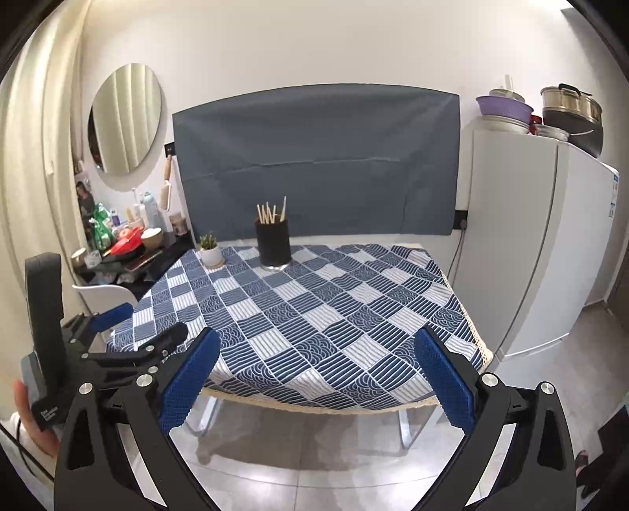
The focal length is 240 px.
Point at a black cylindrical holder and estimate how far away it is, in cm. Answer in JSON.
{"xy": [274, 243], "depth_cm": 75.4}
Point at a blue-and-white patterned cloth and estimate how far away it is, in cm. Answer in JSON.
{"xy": [319, 332], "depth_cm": 53.7}
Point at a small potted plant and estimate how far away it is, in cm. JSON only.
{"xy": [210, 250], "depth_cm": 79.6}
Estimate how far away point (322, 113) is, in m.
0.761
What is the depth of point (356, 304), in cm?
61.8
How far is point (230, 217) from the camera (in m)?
0.984
